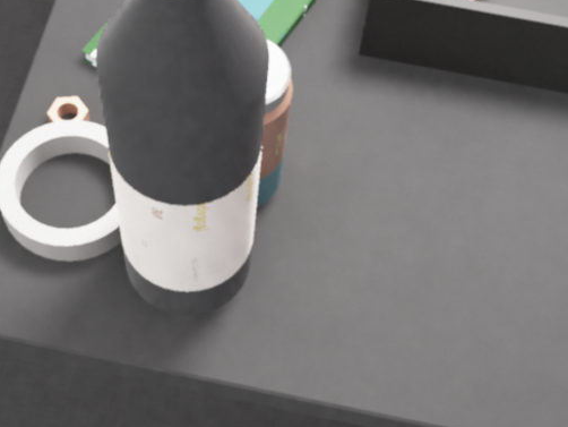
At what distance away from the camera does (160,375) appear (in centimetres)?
69.7

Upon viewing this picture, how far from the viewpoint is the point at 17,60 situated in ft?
5.761

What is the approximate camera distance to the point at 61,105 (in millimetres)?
768

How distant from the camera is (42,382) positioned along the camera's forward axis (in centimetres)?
149.0

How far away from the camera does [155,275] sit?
26.06 inches

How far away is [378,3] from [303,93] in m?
0.088

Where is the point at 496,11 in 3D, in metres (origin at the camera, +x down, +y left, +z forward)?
(-0.145, -0.153, 0.757)

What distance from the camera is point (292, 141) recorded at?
2.563ft

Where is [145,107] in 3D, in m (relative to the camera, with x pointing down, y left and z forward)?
(-0.051, 0.067, 0.501)

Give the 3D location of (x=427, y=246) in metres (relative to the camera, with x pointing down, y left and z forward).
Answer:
(0.024, -0.102, 0.747)

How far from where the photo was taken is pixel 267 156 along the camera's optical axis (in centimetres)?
69.0

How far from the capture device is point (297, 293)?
2.367ft

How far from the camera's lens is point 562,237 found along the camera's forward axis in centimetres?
75.8
